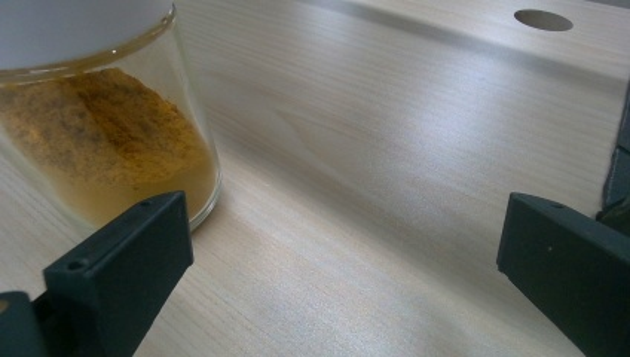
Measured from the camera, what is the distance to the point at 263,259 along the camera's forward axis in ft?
0.536

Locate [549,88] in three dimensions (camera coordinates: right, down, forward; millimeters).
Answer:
(202, -77, 277)

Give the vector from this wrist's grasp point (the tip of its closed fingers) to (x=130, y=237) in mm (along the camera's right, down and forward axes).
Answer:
(-45, 5, -49)

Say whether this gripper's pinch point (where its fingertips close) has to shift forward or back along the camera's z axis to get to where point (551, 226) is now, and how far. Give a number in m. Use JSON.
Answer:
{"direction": "back", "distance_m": 0.035}

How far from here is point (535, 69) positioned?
0.299 m

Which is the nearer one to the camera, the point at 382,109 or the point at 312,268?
the point at 312,268

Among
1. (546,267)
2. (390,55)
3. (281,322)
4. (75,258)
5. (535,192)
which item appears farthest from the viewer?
(390,55)

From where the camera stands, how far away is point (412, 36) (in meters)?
0.338

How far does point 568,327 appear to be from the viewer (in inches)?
2.95

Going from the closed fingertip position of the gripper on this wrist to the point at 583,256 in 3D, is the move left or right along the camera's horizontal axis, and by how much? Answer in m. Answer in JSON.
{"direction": "right", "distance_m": 0.051}

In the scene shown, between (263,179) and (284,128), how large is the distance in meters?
0.050

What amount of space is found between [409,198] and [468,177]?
0.045 meters

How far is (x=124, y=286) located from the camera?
61 millimetres

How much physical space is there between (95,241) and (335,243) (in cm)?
12.3

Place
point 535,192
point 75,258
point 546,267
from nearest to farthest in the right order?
1. point 75,258
2. point 546,267
3. point 535,192

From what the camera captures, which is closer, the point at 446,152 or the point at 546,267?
the point at 546,267

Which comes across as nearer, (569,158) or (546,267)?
(546,267)

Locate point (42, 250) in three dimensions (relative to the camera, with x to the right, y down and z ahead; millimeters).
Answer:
(-138, 37, 163)

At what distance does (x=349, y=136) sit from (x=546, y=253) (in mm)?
162

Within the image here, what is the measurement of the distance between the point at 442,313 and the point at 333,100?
17.2 cm

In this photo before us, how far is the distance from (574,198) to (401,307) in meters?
0.135

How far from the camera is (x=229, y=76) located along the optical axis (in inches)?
11.03

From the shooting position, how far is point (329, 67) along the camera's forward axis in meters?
0.293

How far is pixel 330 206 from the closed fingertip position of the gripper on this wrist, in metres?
0.075

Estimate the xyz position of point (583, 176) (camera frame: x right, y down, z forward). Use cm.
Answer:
(17.4, -0.1, 20.8)

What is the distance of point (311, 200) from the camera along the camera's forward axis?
0.623 ft

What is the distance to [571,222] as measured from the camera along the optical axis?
75mm
